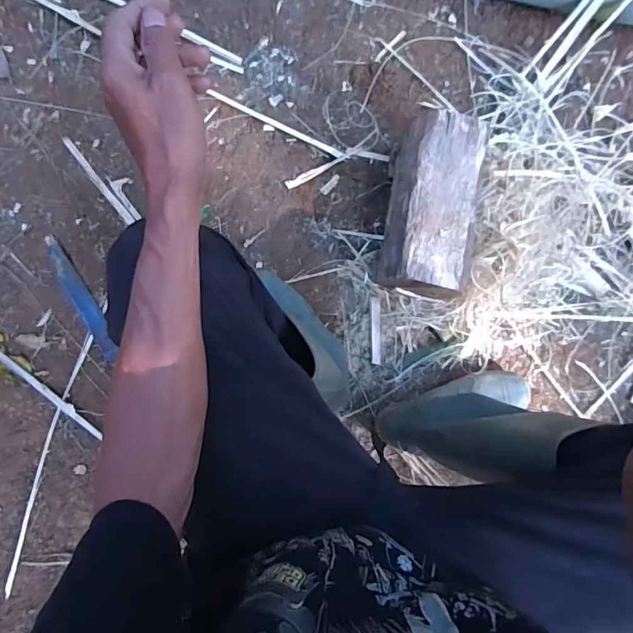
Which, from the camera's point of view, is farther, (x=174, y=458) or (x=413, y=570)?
(x=413, y=570)

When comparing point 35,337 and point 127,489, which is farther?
point 35,337

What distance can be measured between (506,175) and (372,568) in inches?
26.78

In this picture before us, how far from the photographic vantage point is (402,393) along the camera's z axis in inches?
31.94

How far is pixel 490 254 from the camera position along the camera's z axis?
2.582 ft

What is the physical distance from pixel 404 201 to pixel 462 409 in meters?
0.326

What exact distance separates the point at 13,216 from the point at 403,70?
750 mm

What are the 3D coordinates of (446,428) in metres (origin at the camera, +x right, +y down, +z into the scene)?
(0.170, 0.149, 0.625)

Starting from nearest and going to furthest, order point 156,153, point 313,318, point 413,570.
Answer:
1. point 156,153
2. point 413,570
3. point 313,318

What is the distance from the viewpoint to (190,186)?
313mm

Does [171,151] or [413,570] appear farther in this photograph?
[413,570]

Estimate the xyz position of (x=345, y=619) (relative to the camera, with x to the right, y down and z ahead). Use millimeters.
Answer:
(19, 203, 306)

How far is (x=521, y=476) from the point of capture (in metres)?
0.539

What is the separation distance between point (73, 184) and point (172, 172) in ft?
1.997

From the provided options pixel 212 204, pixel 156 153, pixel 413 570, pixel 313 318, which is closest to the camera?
pixel 156 153

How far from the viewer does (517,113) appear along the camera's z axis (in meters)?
0.853

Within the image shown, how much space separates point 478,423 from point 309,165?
0.517m

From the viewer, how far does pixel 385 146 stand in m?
0.862

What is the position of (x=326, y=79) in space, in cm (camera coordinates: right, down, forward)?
(1.5, -43.3, 86.5)

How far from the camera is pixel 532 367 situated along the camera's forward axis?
852 millimetres

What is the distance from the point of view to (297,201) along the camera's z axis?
2.701ft

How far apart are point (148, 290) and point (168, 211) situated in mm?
55

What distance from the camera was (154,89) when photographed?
290 mm
